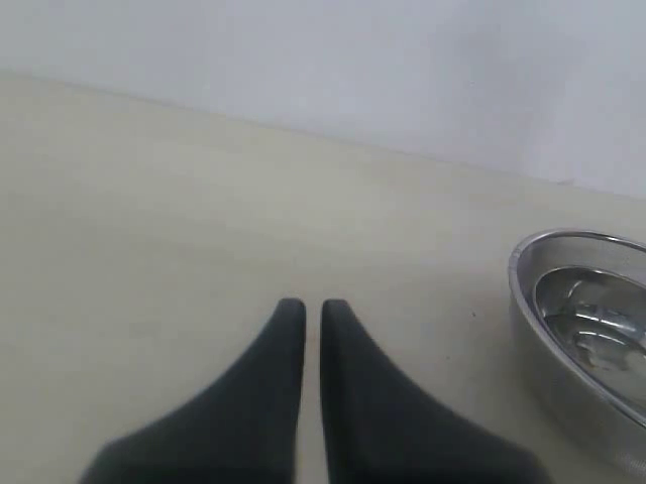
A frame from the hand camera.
Comparing how far the spot at pixel (x=591, y=150) and the spot at pixel (x=606, y=389) are from the camera, the farther is the spot at pixel (x=591, y=150).
Comparing how far the spot at pixel (x=163, y=128) and the spot at pixel (x=235, y=266) are from the camera, the farther is the spot at pixel (x=163, y=128).
The camera sees the spot at pixel (x=288, y=58) at a depth of sixty-five centimetres.
From the lens, the spot at pixel (x=316, y=52) is about sixty-four centimetres away.
distance from the spot at pixel (x=591, y=150) to the spot at pixel (x=288, y=58) is roughly forty-two centimetres
The camera is separated from the spot at pixel (x=612, y=143) by sixty-seven centimetres.
As the crow flies, the spot at pixel (x=163, y=128) to the spot at pixel (x=612, y=143) is fifty-nine centimetres.
